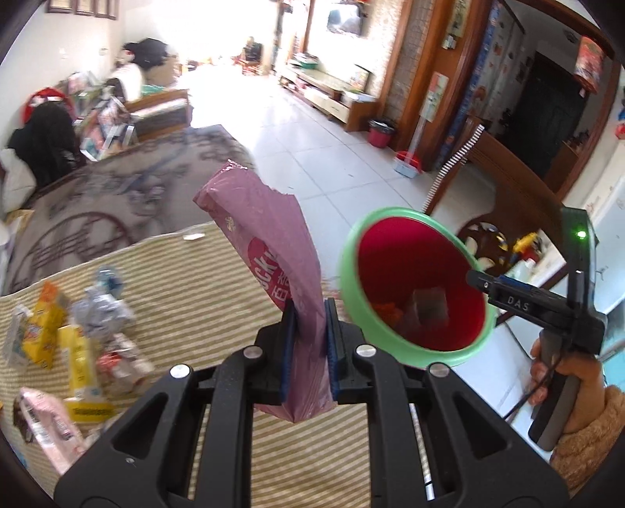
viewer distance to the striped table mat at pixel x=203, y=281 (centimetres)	29
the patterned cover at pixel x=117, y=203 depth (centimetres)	36
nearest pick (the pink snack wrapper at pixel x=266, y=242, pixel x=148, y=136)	pink snack wrapper at pixel x=266, y=242
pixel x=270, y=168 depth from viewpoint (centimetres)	175
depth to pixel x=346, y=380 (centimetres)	7
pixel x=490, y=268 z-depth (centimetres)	48
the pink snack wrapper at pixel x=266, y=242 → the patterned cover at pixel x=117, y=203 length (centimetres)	46
